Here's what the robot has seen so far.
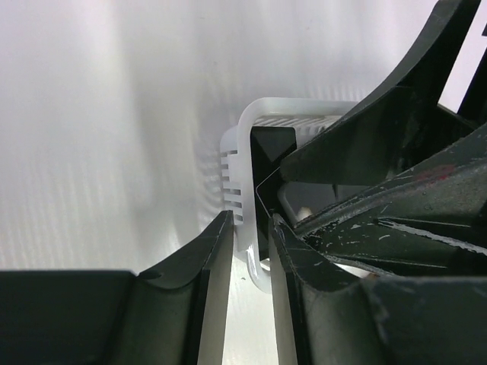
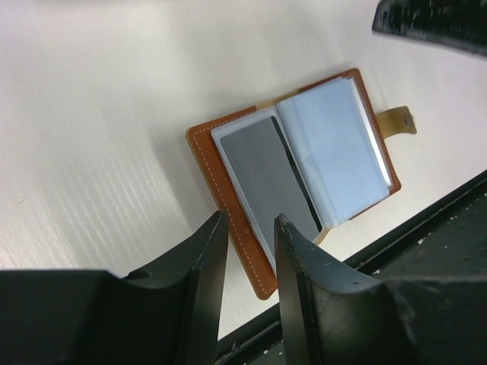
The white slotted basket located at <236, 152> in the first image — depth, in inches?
6.5 in

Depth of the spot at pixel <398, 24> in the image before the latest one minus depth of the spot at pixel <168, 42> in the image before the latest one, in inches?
5.1 in

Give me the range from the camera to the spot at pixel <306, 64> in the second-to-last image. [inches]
9.1 in

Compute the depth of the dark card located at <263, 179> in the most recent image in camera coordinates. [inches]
7.3 in

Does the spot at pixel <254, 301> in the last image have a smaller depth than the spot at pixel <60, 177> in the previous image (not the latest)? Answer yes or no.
No

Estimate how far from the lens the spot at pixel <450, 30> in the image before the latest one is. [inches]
5.4 in

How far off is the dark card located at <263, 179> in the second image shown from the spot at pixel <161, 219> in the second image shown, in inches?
2.6 in

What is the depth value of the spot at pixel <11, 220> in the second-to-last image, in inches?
5.2 in

